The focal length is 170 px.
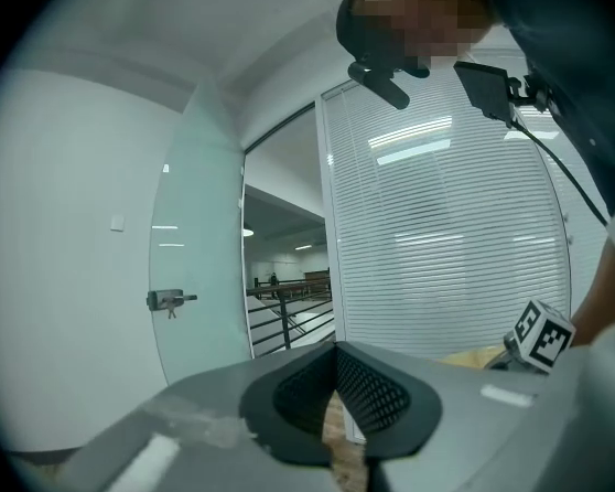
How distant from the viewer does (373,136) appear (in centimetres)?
77.3

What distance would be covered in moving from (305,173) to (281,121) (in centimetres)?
155.3

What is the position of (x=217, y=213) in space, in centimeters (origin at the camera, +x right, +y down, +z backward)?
(-67.1, -24.5, -117.6)

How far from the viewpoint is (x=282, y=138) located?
7.317 ft

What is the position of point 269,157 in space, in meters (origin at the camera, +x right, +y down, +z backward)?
(-0.532, -1.208, -2.132)

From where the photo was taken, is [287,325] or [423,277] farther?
[287,325]

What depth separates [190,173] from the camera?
38.69 inches

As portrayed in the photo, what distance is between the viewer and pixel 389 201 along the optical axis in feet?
2.302

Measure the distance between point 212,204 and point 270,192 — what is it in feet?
3.363

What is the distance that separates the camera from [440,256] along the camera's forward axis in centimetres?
55.4

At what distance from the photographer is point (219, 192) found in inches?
47.75

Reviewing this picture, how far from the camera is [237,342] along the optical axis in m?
1.105

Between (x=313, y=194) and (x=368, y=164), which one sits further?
(x=313, y=194)

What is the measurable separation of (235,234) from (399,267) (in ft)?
4.018

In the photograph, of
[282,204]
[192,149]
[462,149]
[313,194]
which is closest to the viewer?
[462,149]

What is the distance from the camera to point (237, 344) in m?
1.094

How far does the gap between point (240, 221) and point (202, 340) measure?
97.5cm

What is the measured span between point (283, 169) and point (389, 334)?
238.9 centimetres

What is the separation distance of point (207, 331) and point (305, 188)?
241.6 centimetres

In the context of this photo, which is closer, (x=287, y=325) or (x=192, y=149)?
(x=192, y=149)

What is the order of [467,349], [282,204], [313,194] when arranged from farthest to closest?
[313,194], [282,204], [467,349]

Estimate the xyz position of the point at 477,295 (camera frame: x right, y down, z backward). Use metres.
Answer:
(0.662, 0.188, -0.442)

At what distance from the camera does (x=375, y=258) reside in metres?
0.714
